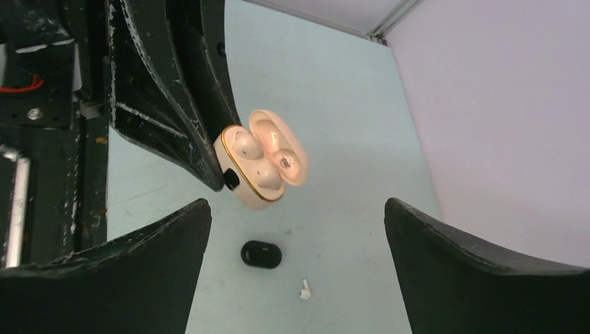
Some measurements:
open gripper how much for the black rounded case located at [261, 254]? Answer in millimeters.

38 millimetres

How long do you think the black rounded case located at [261, 254] is? Answer in millimeters.

64 millimetres

Depth estimate for the white earbud located at [304, 291], please. Answer in millimeters.

489 millimetres

Where along the depth axis is the black rounded case located at [261, 254], counting from the camera? Answer in millimeters.

455 millimetres

